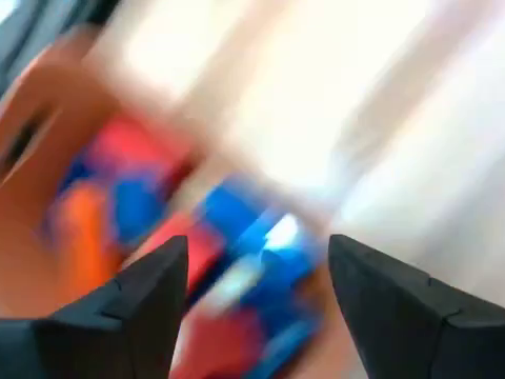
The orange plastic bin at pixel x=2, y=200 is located 182 mm from the end effector's fingertips.
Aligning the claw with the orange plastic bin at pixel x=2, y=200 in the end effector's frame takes 150 mm to the left and 22 mm down.
